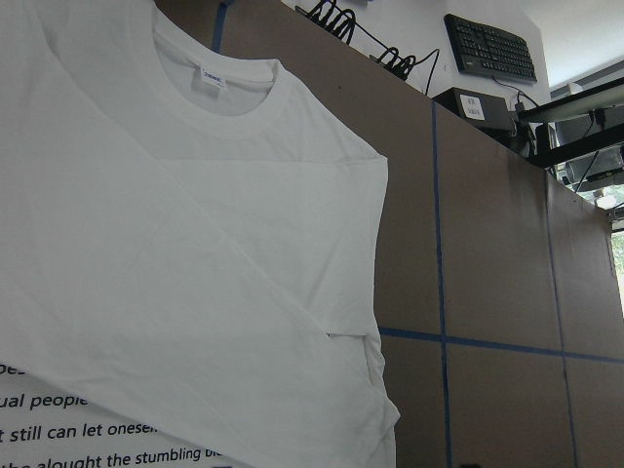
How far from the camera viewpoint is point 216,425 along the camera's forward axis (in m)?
0.407

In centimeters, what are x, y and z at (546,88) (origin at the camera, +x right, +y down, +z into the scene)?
(75.2, -47.7, 145.4)

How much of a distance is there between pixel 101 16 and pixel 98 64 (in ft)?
0.170

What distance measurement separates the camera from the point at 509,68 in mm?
1248

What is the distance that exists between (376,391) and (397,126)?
388 mm

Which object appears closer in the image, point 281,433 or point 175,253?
point 175,253

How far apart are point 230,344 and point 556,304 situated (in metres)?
0.760

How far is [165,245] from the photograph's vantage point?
16.25 inches

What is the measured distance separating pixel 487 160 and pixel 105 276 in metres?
0.720

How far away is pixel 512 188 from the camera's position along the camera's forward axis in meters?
0.905

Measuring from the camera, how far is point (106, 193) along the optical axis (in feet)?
1.277

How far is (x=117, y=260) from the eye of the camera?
1.255 feet

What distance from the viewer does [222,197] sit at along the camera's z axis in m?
0.463

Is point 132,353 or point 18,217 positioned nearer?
point 18,217

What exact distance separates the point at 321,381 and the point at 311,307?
8.0cm

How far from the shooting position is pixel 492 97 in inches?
40.50

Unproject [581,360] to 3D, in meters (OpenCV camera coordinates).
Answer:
(0.565, 0.260, 0.950)

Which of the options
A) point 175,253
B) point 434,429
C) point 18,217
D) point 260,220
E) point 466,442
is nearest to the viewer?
point 18,217

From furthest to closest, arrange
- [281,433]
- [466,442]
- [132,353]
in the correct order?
1. [466,442]
2. [281,433]
3. [132,353]

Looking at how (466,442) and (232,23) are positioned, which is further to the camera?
(466,442)

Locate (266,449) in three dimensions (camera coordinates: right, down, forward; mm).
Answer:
(-44, 204, 434)

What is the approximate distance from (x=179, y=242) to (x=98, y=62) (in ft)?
0.582

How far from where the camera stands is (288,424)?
45.4 cm
